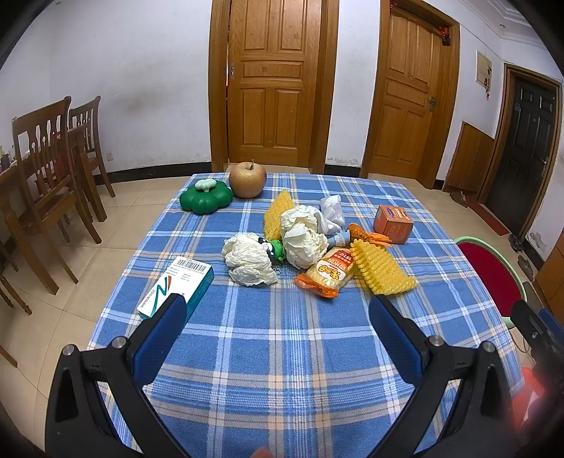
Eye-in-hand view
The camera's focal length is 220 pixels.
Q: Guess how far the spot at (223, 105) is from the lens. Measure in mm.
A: 1615 mm
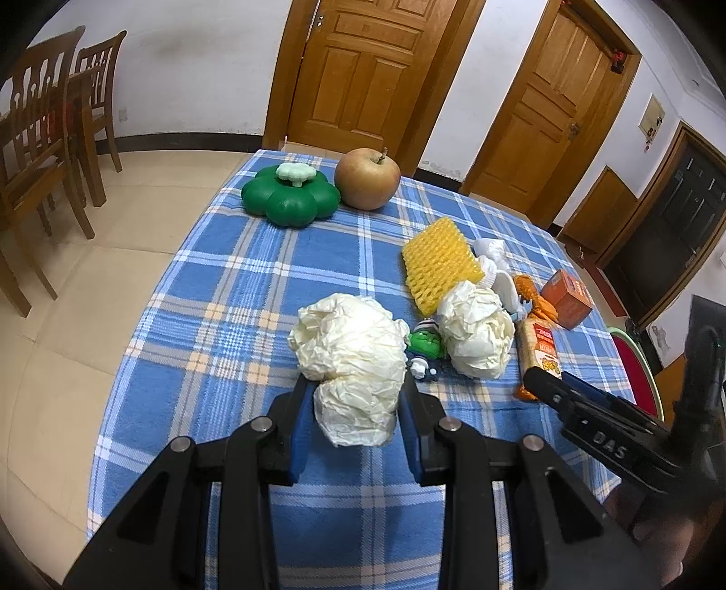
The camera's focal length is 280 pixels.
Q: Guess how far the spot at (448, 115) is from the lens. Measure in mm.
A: 1344 mm
